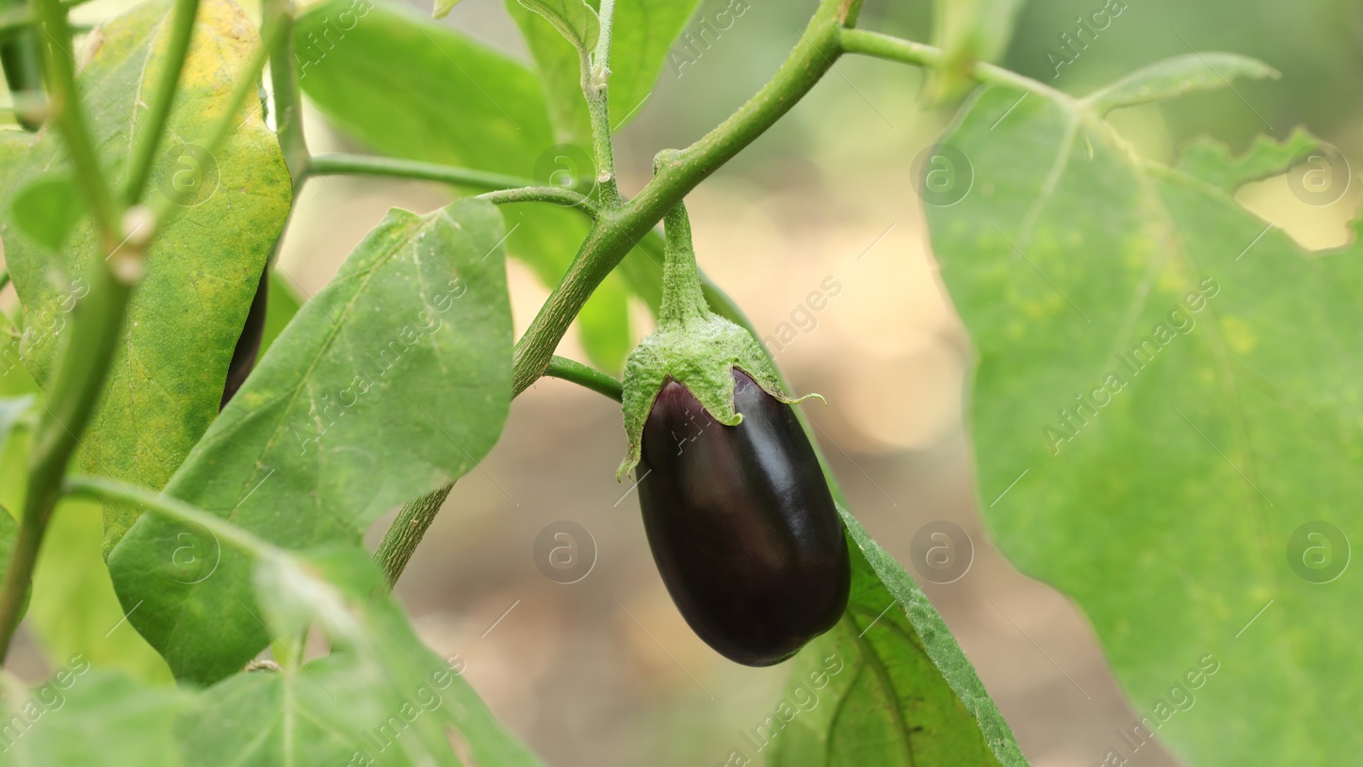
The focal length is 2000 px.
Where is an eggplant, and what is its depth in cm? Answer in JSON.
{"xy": [740, 522], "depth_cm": 49.4}
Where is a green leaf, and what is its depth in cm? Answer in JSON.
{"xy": [335, 429], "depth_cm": 42.2}
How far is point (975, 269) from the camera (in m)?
0.386
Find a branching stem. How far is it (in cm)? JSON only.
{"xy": [703, 157], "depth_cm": 44.2}
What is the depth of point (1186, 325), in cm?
39.5
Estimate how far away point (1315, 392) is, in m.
0.393
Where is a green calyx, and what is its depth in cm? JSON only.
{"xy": [690, 349], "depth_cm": 51.6}
